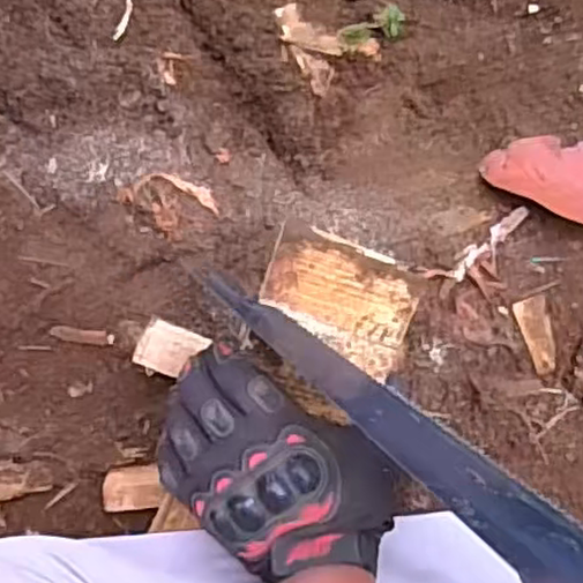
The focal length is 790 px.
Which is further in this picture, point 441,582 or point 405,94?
point 405,94

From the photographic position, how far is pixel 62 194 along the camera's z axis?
0.631m

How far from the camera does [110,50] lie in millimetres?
651

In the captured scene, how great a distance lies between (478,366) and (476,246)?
90mm

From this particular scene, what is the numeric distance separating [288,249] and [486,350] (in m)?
0.205

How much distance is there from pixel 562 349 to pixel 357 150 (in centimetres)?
21.8

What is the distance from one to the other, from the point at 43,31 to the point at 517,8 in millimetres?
392

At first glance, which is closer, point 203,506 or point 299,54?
point 203,506

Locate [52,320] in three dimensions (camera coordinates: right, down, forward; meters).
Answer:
(-0.184, 0.022, 0.615)

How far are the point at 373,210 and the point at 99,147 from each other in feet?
0.736

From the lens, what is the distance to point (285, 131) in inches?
24.84

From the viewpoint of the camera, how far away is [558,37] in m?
0.637

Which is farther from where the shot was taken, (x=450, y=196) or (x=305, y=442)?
(x=450, y=196)

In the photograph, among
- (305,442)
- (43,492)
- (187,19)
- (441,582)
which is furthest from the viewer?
(187,19)

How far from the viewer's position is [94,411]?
603mm

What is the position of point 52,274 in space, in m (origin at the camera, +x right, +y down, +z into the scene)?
(-0.185, -0.013, 0.621)

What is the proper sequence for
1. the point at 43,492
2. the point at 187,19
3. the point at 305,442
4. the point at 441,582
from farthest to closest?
the point at 187,19 > the point at 43,492 > the point at 441,582 > the point at 305,442

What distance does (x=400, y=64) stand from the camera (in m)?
0.623

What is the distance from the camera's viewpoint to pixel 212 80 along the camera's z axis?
642 mm

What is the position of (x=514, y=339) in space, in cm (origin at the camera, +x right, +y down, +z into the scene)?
(16.5, 3.6, 58.0)

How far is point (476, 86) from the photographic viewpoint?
623 mm

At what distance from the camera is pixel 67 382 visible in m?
0.611

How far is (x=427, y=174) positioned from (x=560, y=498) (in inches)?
10.31
